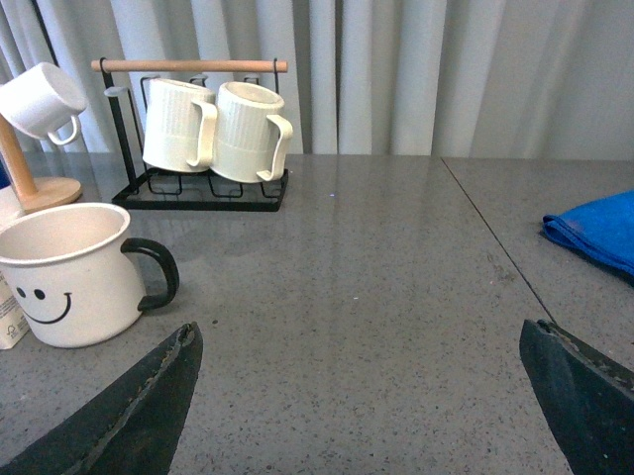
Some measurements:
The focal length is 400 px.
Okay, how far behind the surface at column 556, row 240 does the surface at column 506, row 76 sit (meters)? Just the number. 0.248
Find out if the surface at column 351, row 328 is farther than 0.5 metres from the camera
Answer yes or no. No.
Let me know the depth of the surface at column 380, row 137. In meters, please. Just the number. 0.755
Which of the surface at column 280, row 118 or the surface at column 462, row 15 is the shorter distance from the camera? surface at column 280, row 118
